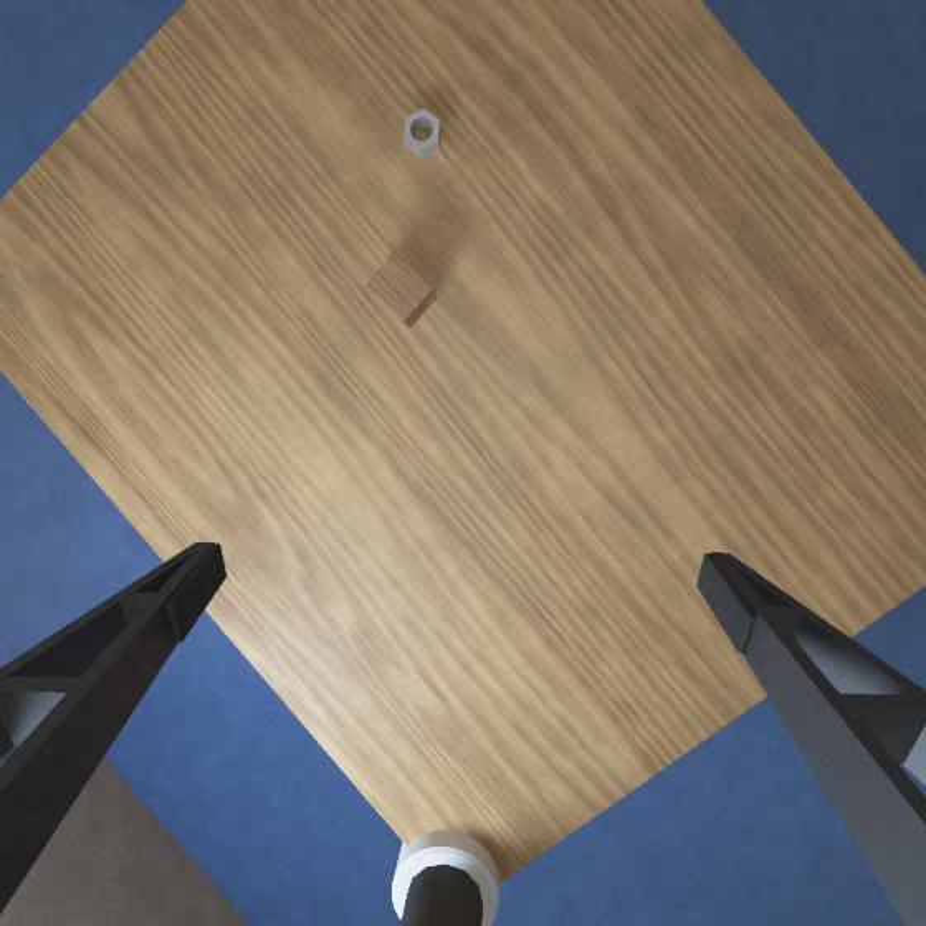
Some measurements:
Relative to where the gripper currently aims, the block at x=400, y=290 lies 0.048 m to the left and 0.021 m up.
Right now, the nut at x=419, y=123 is 0.396 m from the gripper tips.
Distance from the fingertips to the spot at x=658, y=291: 0.355 m.
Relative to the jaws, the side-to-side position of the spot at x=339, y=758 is 0.109 m to the left.
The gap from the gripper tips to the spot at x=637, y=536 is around 0.335 m.
